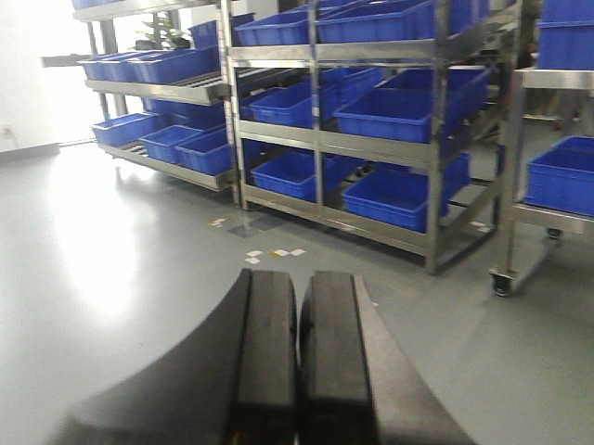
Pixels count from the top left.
Say the depth of the point at 237,156. Give it in m.

2.58 m

Compute the norm of the vector from the point at 457,273 to the point at 505,345. Give it in m.

0.45 m

The point at 148,390 is how far from the camera, in m?

0.07 m

how far away is the point at 479,374 from the camera in this shot
Give it in m.

1.39 m

